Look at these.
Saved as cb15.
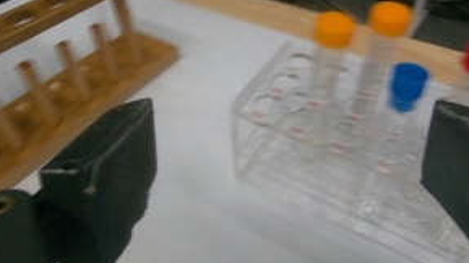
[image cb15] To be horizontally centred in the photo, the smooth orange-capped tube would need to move left.
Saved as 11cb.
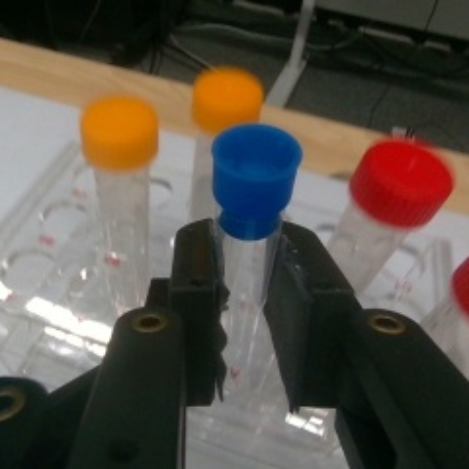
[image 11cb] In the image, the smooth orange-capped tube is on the left.
